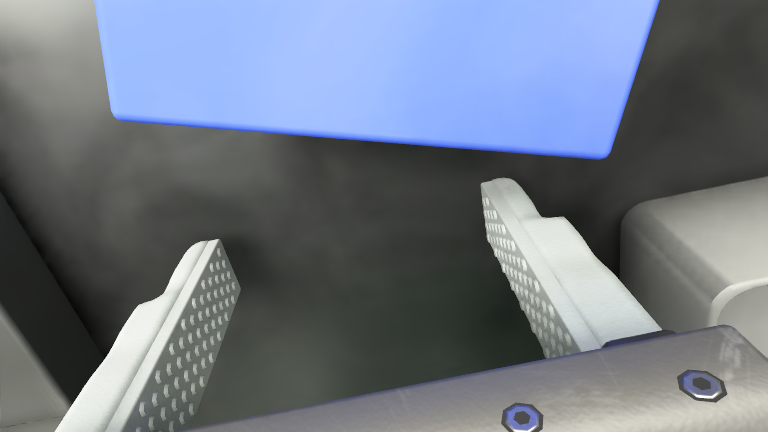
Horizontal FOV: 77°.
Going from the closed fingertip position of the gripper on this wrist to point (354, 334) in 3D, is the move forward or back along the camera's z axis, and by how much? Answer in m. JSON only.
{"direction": "forward", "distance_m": 0.030}

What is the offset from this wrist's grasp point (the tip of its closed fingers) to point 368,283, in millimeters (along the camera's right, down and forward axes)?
(3, 17, 20)

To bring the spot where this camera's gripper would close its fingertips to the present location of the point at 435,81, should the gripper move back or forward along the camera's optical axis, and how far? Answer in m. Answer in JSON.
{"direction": "back", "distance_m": 0.070}

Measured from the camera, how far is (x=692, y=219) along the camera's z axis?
14.5 cm

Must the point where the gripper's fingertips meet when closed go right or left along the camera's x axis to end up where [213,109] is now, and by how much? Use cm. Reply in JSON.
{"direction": "left", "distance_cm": 2.0}

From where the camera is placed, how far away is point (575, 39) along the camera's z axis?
3.16 inches

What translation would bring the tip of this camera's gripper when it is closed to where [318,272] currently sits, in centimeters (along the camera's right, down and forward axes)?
(-1.4, 1.3, 1.7)

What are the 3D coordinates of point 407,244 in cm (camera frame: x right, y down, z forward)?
(0.8, 1.0, 16.6)

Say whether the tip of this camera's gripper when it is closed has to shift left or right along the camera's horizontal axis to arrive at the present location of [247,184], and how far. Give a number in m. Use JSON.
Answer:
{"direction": "left", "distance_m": 0.034}

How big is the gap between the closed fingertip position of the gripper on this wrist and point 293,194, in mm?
25

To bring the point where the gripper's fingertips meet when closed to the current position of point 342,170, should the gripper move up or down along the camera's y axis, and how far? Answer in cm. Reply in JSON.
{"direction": "up", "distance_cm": 2.1}

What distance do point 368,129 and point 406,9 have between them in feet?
0.067

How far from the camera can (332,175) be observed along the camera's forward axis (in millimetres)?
153

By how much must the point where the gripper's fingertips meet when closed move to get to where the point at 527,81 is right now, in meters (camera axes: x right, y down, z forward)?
(0.033, -0.030, -0.069)

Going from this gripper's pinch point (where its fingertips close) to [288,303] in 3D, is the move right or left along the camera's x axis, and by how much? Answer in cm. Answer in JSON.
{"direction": "left", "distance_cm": 2.6}

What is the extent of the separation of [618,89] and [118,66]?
84mm

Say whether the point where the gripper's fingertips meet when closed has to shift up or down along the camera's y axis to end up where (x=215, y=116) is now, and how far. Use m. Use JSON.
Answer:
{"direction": "up", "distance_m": 0.024}

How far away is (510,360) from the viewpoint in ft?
0.631

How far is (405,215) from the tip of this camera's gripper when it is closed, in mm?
19

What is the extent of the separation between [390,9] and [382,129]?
0.064 ft
